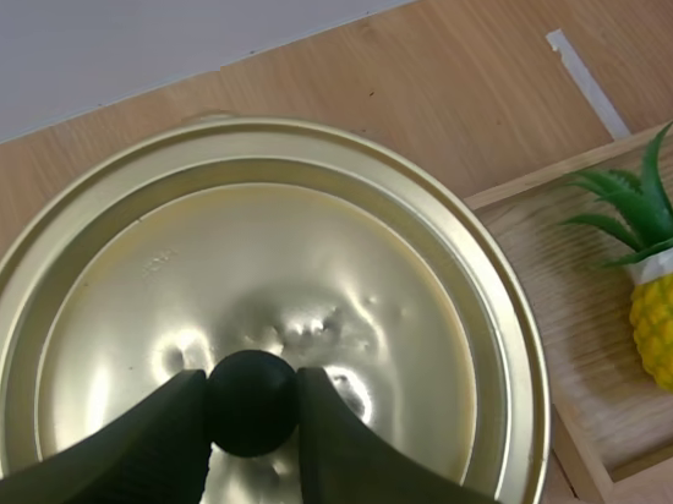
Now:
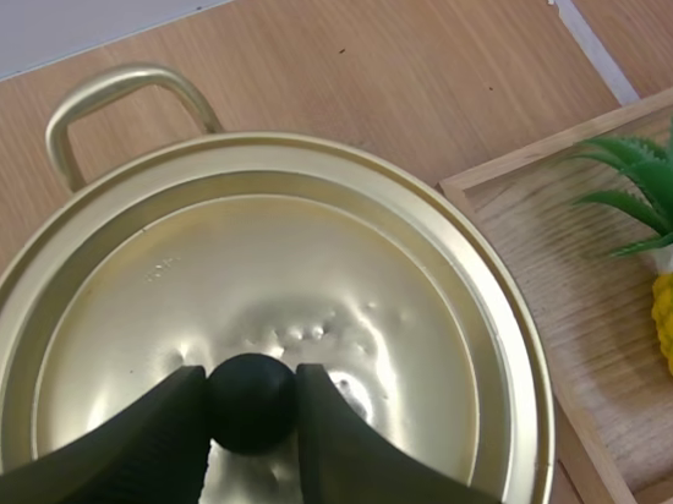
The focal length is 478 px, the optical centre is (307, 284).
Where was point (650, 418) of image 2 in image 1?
[627, 409]
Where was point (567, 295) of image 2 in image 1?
[558, 302]
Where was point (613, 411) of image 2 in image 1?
[596, 401]
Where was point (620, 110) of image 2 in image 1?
[613, 144]
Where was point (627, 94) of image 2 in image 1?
[619, 131]
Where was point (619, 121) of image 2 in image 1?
[609, 154]
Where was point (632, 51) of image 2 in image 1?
[625, 93]
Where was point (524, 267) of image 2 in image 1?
[522, 277]
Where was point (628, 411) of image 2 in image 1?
[608, 402]
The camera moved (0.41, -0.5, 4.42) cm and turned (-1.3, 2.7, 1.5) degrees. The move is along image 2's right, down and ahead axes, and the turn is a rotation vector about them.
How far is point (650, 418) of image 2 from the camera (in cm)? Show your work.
In image 1: (627, 409)
Lens distortion: small
Corrected for the turn = (627, 409) rotated by (1.3, -2.7, -1.5) degrees = (597, 386)
Disparity in x = 597 − 650 = -53 px
Pixels from centre = 597 − 307 = 290 px
Depth = (focal length × move right − pixels from centre × move ahead) ÷ disparity = (478 × 0.41 − 290 × 4.42) ÷ (-53) = (195.98 − 1281.8) ÷ (-53) = -1085.82 ÷ (-53) = 20.5 cm
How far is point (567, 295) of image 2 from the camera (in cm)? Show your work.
In image 1: (558, 302)
Lens distortion: small
Corrected for the turn = (558, 302) rotated by (1.3, -2.7, -1.5) degrees = (530, 285)
Disparity in x = 530 − 567 = -37 px
Pixels from centre = 530 − 307 = 223 px
Depth = (focal length × move right − pixels from centre × move ahead) ÷ disparity = (478 × 0.41 − 223 × 4.42) ÷ (-37) = (195.98 − 985.66) ÷ (-37) = -789.68 ÷ (-37) = 21.3 cm
